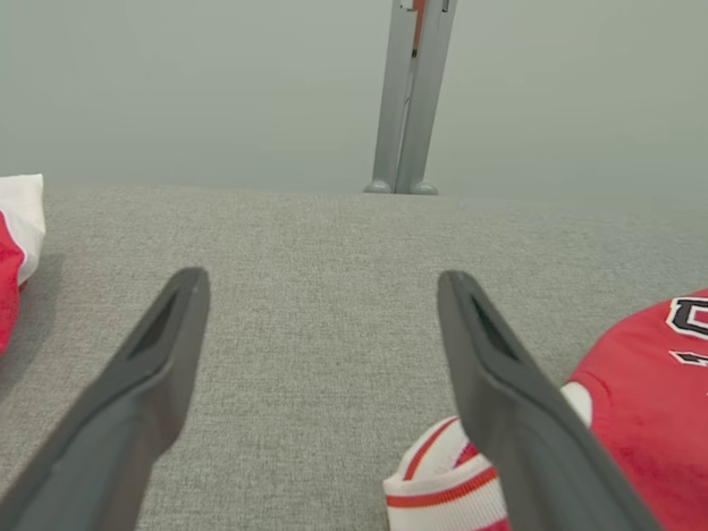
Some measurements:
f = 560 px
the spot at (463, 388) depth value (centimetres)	9
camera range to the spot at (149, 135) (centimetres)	69
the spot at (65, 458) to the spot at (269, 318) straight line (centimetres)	22
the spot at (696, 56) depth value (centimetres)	74
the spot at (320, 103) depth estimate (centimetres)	70
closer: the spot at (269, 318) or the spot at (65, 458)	spot at (65, 458)
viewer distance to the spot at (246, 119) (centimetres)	70
